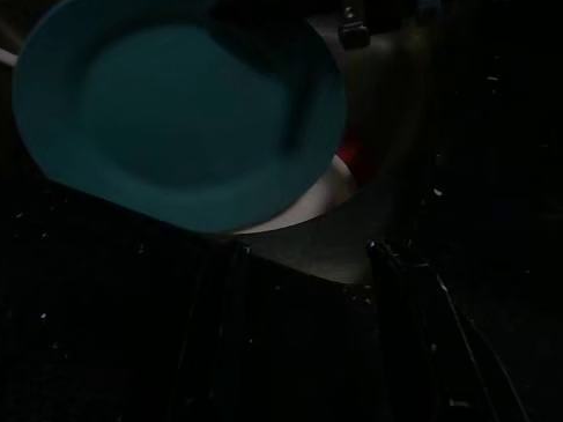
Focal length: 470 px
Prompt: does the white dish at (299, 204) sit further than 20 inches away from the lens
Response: no

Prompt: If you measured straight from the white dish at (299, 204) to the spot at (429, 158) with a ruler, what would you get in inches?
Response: 5.7

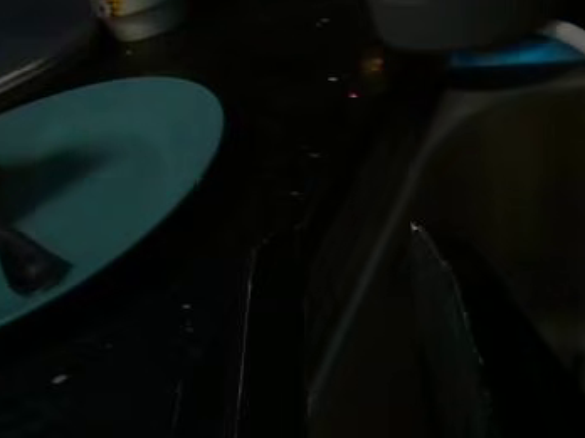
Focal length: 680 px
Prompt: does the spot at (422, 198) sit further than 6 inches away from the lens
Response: yes

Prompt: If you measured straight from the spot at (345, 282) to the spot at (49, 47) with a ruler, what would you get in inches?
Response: 14.3

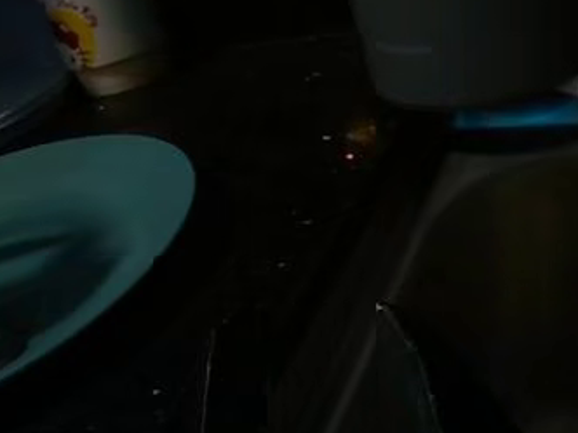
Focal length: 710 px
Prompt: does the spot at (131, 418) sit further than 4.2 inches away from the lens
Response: yes

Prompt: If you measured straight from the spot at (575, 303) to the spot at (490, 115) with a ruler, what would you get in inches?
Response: 4.3

